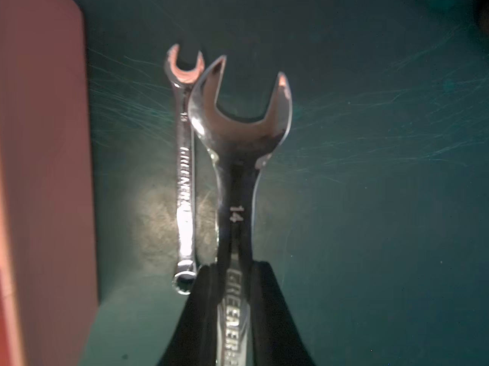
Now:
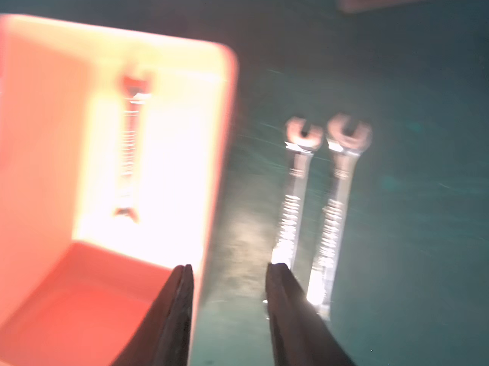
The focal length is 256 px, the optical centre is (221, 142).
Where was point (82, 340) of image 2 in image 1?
out of view
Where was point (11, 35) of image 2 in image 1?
out of view
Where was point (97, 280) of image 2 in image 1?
out of view
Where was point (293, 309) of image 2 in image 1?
on the gripper
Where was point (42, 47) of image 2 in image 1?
out of view
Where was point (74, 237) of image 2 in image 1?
out of view
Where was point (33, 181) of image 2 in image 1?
out of view
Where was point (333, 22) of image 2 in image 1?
out of view
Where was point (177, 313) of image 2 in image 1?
on the gripper
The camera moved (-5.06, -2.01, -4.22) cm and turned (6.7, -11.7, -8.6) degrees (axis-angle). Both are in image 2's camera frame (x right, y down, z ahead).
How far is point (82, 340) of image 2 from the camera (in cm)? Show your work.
Same point in image 1: out of view, so can't triangulate
Depth ≈ 20.3 cm
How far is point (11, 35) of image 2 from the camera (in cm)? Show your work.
Same point in image 1: out of view, so can't triangulate
Depth ≈ 17.1 cm
